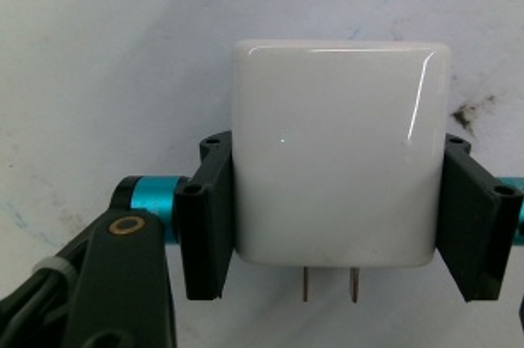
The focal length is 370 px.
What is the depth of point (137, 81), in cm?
10.7
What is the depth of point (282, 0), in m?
0.103
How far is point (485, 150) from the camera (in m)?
0.111
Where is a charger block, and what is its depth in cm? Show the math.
Position in the image: (338, 127)
Opposite edges: (335, 267), (342, 42)
Apparent span = sqrt((342 - 335)^2 + (267 - 42)^2) = 225 px
Physical span ≈ 4.4 cm
Depth = focal length * physical span / apparent span = 370 * 4.4 / 225 = 7.2 cm
